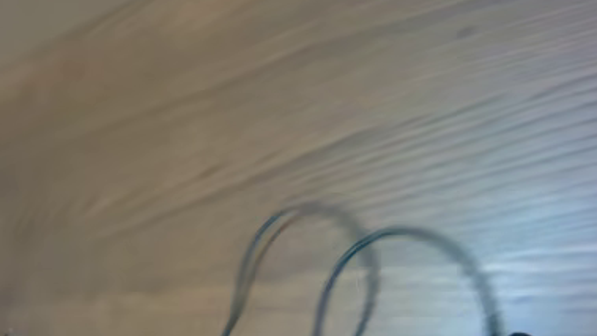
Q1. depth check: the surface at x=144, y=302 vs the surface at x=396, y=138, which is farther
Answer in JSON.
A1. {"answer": "surface at x=144, y=302"}

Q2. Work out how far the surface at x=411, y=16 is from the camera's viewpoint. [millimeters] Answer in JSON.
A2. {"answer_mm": 456}

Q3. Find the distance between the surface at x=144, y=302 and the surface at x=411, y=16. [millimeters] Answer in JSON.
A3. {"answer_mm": 385}

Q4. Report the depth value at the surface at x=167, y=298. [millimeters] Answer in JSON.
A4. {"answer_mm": 514}

